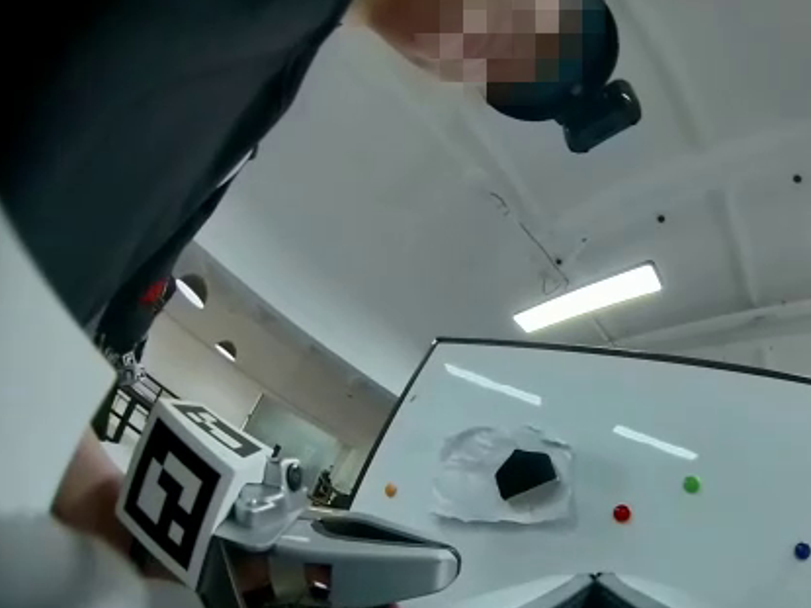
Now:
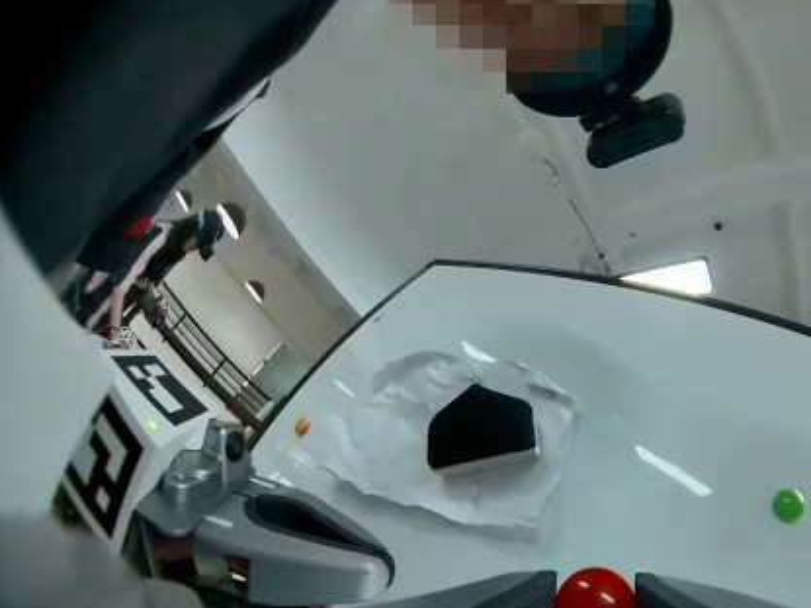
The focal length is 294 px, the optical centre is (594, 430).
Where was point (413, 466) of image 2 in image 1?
[491, 500]
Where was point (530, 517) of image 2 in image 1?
[562, 512]
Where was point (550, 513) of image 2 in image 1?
[571, 509]
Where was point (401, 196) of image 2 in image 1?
[362, 244]
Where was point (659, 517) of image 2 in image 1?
[625, 501]
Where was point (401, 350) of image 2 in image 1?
[452, 428]
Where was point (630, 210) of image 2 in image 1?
[577, 217]
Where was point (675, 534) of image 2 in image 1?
[634, 508]
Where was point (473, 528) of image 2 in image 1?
[534, 525]
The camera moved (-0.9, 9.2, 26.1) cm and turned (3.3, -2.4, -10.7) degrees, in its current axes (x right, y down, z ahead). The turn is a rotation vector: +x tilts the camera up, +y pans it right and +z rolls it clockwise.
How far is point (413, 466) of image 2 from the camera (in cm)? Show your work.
In image 1: (491, 500)
Lens distortion: too large to triangulate
Estimated depth ~ 29.7 cm
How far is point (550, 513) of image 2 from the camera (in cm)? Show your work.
In image 1: (571, 509)
Lens distortion: small
Corrected for the turn = (571, 509) rotated by (-3.3, 2.4, 10.7) degrees = (567, 522)
Disparity in x = 567 - 550 = 17 px
Pixels from centre = 567 - 594 = -27 px
Depth = (focal length * move right - pixels from centre * move ahead) / disparity = (294 * (-0.9) - (-27) * 26.1) / 17 = (-264.6 - (-704.7)) / 17 = 440.1 / 17 = 25.9 cm
